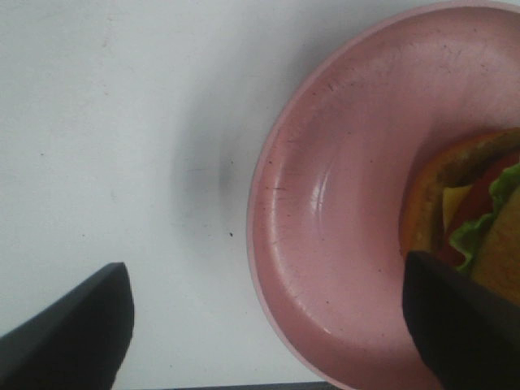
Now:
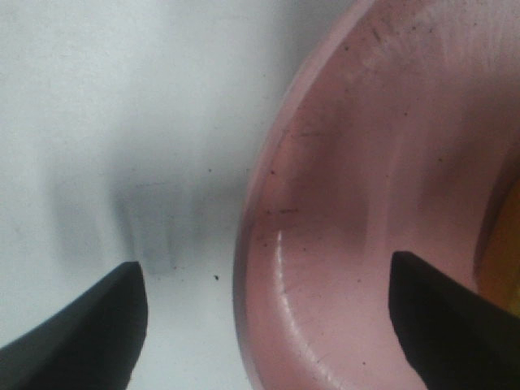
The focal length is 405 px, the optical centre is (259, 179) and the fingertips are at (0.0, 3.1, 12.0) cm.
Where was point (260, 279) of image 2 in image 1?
[260, 231]
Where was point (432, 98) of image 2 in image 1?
[365, 124]
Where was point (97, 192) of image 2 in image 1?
[164, 174]
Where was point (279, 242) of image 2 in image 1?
[273, 209]
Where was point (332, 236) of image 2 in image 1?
[306, 208]
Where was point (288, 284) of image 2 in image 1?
[277, 238]
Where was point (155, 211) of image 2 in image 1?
[196, 187]
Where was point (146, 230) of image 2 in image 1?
[189, 199]
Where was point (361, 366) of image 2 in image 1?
[326, 304]
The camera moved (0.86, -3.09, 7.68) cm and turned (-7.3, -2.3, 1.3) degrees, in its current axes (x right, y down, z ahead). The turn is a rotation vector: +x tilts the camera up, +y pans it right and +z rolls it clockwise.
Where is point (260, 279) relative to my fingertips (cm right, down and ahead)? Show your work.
Match in image 1: (260, 231)
Lens distortion: small
With the camera's turn undone = (260, 231) rotated by (7.3, 2.3, -1.3) degrees = (277, 179)
Parallax in y = 179 - 279 = -100 px
Pixels from centre = 179 - 179 = 0 px
Depth = (focal length · move down - pixels from centre · move ahead) / parallax = (405 · (-3.09) - 0 · 7.68) / (-100) = (-1251.45 - 0) / (-100) = -1251.45 / (-100) = 12.5 cm
Right of the camera = (x - centre x) · depth / focal length = (260 - 259) · 12.5 / 405 = 0.0 cm
Down from the camera = (y - centre y) · depth / focal length = (279 - 179) · 12.5 / 405 = 3.1 cm
Offset = (right, down, depth) - fingertips = (0.0, 3.1, 12.5) - (0.0, 3.1, 12.0) = (0.0, 0.0, 0.5) cm
Would closing now pinch that exact spot? yes
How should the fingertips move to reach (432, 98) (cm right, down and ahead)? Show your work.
Match in image 1: (365, 124)
Lens distortion: small
With the camera's turn undone = (365, 124) rotated by (7.3, 2.3, -1.3) degrees = (384, 67)
Parallax in x = 384 - 432 = -48 px
Pixels from centre = 384 - 259 = 125 px
Depth = (focal length · move right - pixels from centre · move ahead) / parallax = (405 · 0.86 - 125 · 7.68) / (-48) = (348.3 - 960) / (-48) = -611.7 / (-48) = 12.7 cm
Right of the camera = (x - centre x) · depth / focal length = (432 - 259) · 12.7 / 405 = 5.4 cm
Down from the camera = (y - centre y) · depth / focal length = (98 - 179) · 12.7 / 405 = -2.5 cm
Offset = (right, down, depth) - fingertips = (5.4, -2.5, 12.7) - (0.0, 3.1, 12.0) = (5.4, -5.6, 0.7) cm
Would closing now pinch that exact spot? no
